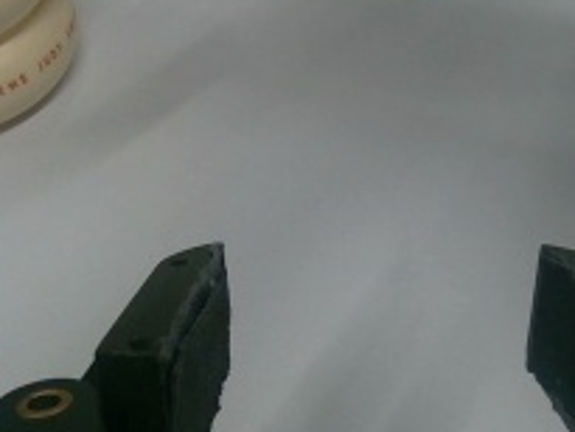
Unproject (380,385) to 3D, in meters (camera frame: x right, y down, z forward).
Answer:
(0.028, 0.052, 0.181)

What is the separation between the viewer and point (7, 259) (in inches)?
7.86

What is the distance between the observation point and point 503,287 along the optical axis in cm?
20.5

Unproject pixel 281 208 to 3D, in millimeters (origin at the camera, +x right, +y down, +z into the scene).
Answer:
(-2, -2, 220)

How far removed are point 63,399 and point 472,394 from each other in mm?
143

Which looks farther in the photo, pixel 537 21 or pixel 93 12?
pixel 537 21

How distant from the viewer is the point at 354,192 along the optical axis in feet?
0.746

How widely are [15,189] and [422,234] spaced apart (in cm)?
14.3

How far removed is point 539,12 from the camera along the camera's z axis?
12.20 inches

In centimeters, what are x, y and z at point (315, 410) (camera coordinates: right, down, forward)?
(0.8, 5.7, 17.5)

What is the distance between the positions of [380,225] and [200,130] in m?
0.079

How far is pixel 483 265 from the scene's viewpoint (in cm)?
21.1

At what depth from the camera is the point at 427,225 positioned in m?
0.220

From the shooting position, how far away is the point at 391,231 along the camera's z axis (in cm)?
21.7

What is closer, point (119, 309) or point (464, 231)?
point (119, 309)

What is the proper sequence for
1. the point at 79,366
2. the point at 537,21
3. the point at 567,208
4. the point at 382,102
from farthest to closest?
the point at 537,21
the point at 382,102
the point at 567,208
the point at 79,366

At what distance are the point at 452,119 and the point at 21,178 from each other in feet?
0.554

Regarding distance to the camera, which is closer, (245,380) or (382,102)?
(245,380)

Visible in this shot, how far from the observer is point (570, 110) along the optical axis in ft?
0.869

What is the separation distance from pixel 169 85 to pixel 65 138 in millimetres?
47

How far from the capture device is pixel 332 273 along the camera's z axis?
0.205m

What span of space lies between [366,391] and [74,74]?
0.172m

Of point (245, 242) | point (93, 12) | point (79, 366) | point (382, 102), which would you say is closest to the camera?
point (79, 366)
